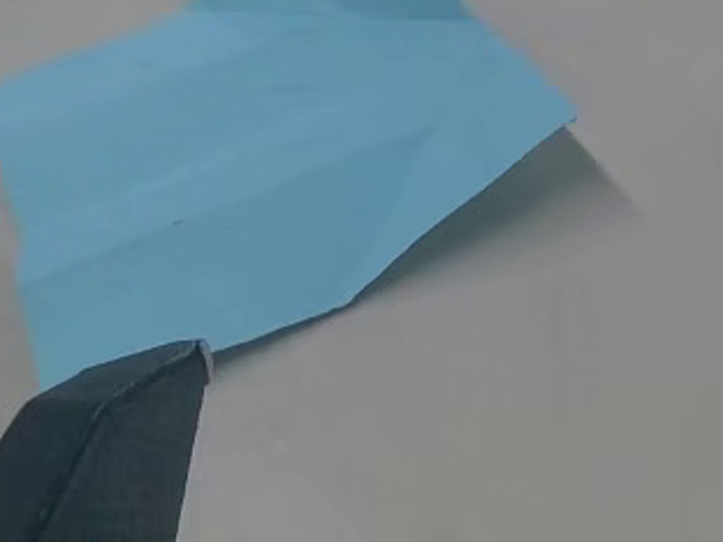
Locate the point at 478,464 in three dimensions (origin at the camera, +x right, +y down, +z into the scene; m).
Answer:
(0.022, 0.037, 0.171)

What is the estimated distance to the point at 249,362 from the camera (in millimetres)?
196

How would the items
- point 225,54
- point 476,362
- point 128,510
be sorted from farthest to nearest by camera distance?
1. point 225,54
2. point 476,362
3. point 128,510

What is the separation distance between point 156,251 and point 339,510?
3.13 inches

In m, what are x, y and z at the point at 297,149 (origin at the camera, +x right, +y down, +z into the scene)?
(-0.015, -0.030, 0.225)

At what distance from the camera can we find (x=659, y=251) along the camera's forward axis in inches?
7.62

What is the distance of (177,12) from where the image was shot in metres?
0.271

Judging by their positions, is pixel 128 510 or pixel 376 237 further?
pixel 376 237

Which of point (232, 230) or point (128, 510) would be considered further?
point (232, 230)

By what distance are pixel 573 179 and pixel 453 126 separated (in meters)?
0.031

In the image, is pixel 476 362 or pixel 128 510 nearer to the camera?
pixel 128 510

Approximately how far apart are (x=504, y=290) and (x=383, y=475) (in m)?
0.048

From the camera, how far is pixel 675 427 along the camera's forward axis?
16.7cm

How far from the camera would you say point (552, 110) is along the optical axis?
20.4cm

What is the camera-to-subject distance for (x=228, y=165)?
228mm

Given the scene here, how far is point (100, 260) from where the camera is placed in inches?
8.58

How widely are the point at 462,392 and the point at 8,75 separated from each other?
0.170 meters

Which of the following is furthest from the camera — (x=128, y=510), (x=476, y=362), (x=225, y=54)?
(x=225, y=54)

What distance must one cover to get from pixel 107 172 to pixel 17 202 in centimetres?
2.4

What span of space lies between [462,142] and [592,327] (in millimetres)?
54

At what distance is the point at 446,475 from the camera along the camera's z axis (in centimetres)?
17.2

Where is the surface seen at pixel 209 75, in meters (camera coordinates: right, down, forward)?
(-0.041, -0.053, 0.249)

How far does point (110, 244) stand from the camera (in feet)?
0.723
